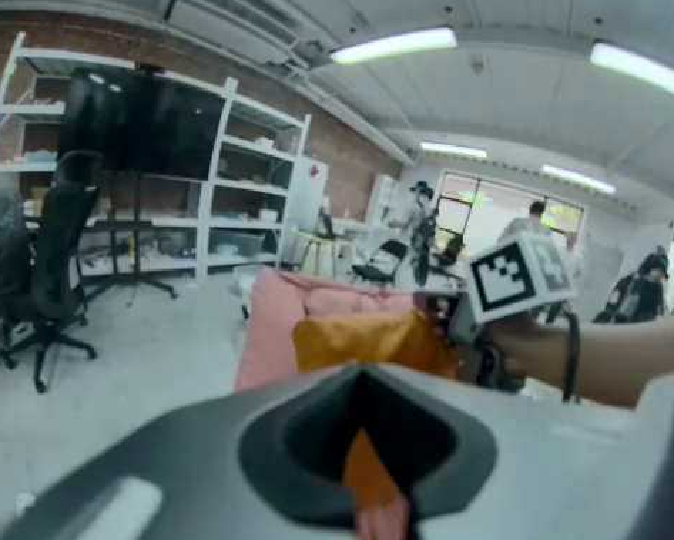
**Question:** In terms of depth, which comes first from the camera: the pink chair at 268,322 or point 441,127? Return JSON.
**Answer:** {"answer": "pink chair at 268,322"}

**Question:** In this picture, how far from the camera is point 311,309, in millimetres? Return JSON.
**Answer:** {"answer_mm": 496}

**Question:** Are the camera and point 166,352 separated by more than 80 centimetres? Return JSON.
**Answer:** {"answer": true}

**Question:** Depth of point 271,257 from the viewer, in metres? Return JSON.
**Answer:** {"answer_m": 2.663}

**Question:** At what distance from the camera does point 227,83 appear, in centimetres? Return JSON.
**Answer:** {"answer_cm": 147.8}

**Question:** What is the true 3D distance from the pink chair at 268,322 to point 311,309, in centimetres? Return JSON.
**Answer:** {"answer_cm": 10.9}

